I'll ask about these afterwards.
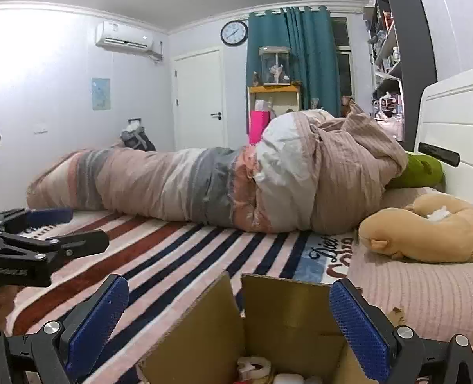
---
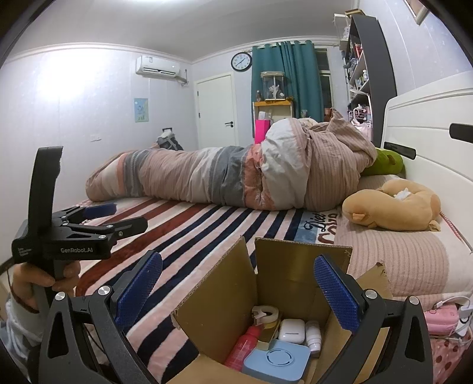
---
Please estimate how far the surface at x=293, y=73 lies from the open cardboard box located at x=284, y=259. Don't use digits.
three hundred six centimetres
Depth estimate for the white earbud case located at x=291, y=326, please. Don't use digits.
twenty-four centimetres
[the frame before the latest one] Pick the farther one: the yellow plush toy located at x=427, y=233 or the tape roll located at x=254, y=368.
the yellow plush toy
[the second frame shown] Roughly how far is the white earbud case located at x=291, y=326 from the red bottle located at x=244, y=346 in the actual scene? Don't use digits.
eight centimetres
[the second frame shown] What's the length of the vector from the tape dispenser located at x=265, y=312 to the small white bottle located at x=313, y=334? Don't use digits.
nine centimetres
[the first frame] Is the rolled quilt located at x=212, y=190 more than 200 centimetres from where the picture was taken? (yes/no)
no
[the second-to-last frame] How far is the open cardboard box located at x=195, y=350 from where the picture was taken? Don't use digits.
nineteen centimetres
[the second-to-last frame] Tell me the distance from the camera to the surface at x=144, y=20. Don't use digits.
two hundred sixty-five centimetres
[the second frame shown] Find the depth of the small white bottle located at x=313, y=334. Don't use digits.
twenty-one centimetres
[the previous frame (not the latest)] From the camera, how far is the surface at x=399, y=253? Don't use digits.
thirty-nine centimetres
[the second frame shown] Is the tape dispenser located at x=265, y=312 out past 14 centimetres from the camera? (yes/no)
yes
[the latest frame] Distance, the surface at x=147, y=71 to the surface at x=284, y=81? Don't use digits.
two hundred twenty centimetres
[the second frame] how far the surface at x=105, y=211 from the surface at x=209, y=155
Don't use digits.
sixty centimetres
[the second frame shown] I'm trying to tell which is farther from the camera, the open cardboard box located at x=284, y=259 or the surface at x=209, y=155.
the surface at x=209, y=155
